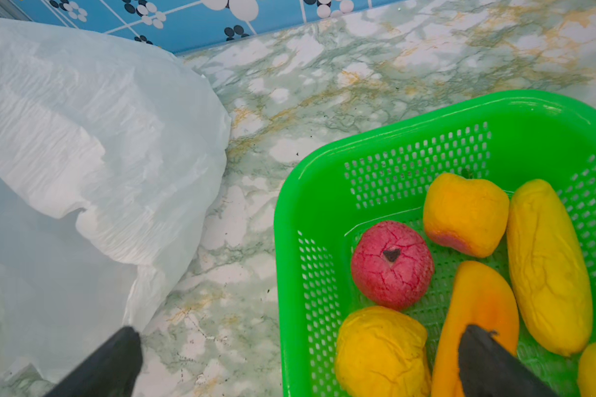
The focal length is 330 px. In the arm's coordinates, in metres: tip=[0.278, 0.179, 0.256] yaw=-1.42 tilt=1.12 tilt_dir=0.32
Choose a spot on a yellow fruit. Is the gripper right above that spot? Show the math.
Yellow fruit: pixel (380, 365)
Spot straight below the gripper: (377, 379)
Gap right in the image ≈ 0.003 m
Gap up in the image ≈ 0.008 m
Image right, in the arm's axes = (cos(yaw), sin(yaw)) = (cos(-1.42), sin(-1.42)) = (0.150, -0.989)
Image up, in the arm's axes = (-sin(yaw), cos(yaw)) = (0.989, 0.150)
Move = gap right × image right + gap up × image up = 0.003 × (0.150, -0.989) + 0.008 × (0.989, 0.150) = (0.008, -0.002) m
New position = tip + move = (0.278, 0.179) + (0.008, -0.002) = (0.286, 0.177) m
Length of the move = √(0.008² + (-0.002)²) = 0.008 m
Lined up (within 0.02 m)? 0.008 < 0.02, so yes
